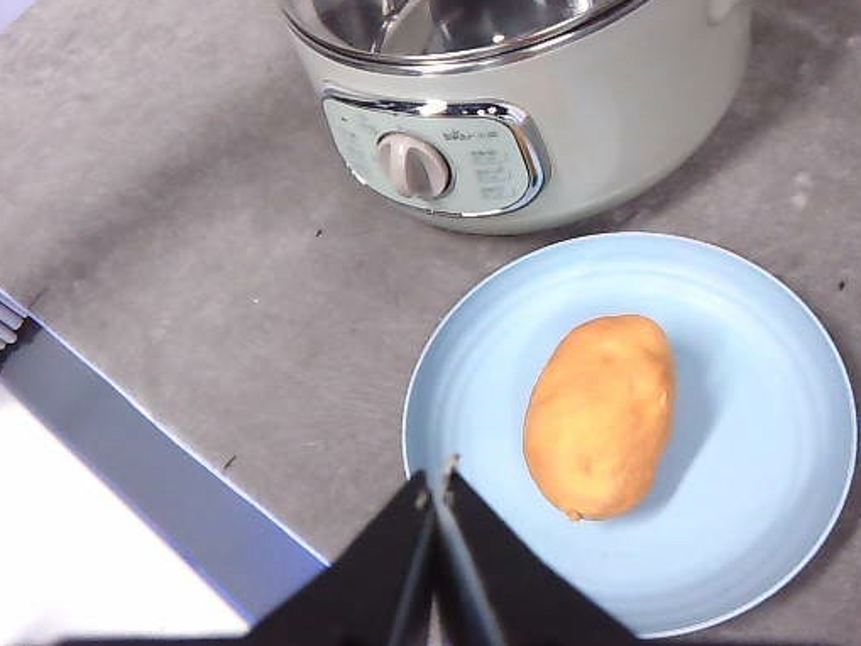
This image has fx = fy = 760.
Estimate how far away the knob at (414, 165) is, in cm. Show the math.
Real span ~ 3.9 cm
Opposite edges: (392, 131), (435, 196)
Apparent span = sqrt((435 - 392)**2 + (196 - 131)**2) = 78 px
Depth = focal length * real span / apparent span = 760 * 3.9 / 78 = 38.0 cm
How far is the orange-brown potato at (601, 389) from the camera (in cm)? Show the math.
Real span ~ 8.8 cm
Opposite edges: (587, 518), (609, 316)
Apparent span = sqrt((609 - 587)**2 + (518 - 316)**2) = 203 px
Depth = focal length * real span / apparent span = 760 * 8.8 / 203 = 32.9 cm
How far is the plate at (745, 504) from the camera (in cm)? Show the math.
Real span ~ 19.9 cm
Opposite edges: (474, 290), (822, 539)
Apparent span = sqrt((822 - 474)**2 + (539 - 290)**2) = 428 px
Depth = focal length * real span / apparent span = 760 * 19.9 / 428 = 35.3 cm
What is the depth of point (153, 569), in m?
0.413
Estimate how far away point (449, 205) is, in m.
0.395
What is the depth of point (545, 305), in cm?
40.6
